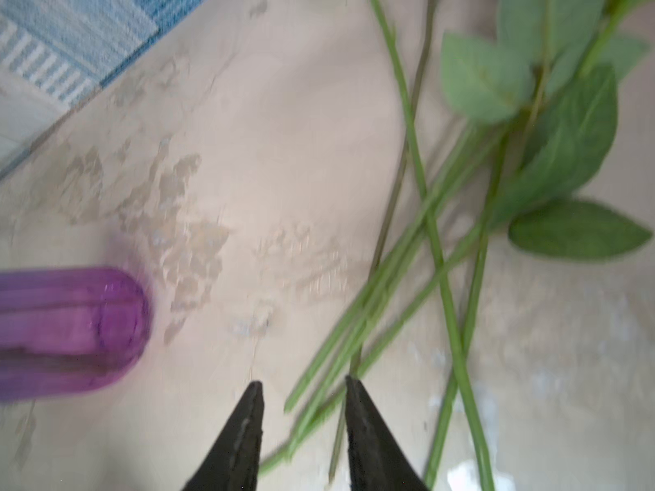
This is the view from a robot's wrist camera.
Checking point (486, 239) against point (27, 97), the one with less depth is point (486, 239).
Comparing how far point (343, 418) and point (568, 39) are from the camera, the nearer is point (568, 39).
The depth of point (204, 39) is 11.5 inches.
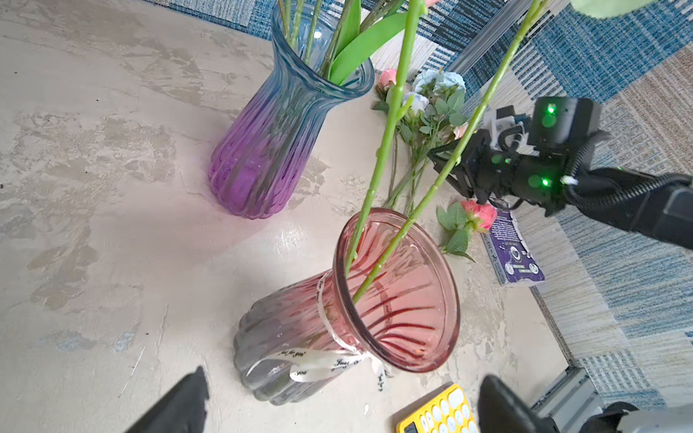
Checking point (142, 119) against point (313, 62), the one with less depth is point (313, 62).
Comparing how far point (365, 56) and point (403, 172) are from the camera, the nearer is point (365, 56).
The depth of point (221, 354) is 12.8 inches.
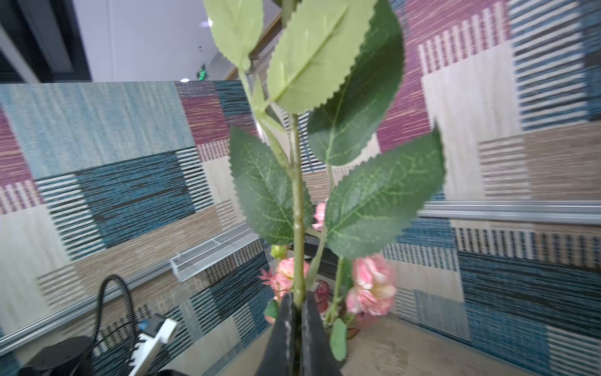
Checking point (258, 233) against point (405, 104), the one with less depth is point (258, 233).
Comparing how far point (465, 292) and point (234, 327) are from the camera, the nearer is point (465, 292).
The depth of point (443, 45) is 16.5 inches.
